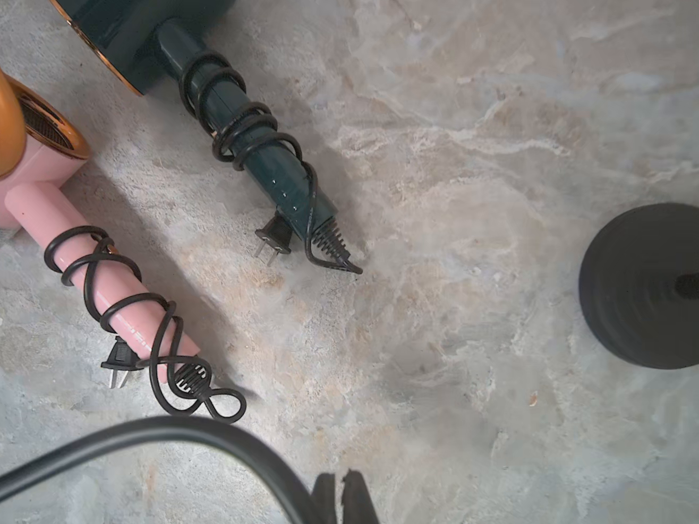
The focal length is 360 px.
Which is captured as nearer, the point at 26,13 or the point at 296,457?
the point at 296,457

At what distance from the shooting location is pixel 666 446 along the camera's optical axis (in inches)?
10.95

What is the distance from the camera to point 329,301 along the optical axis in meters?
0.289

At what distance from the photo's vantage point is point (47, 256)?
0.244 metres

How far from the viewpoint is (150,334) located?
24.9cm

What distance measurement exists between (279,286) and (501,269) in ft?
0.585

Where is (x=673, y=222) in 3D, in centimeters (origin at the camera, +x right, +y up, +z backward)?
(24.0, 2.6, -27.6)

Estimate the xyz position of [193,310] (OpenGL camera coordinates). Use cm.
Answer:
(-13.0, -3.8, -29.0)

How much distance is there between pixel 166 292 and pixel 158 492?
0.510 ft

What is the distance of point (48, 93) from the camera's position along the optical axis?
0.997 ft

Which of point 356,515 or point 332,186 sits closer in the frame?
point 356,515

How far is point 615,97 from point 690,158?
7.2 centimetres

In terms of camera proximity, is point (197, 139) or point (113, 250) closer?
point (113, 250)

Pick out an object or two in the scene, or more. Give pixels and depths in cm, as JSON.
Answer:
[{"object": "pink dryer", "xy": [107, 278], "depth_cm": 24.9}]

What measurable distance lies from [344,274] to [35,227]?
0.741ft

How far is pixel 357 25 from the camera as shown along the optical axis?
0.993ft

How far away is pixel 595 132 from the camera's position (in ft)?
0.966

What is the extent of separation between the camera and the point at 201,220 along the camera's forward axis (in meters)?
0.295
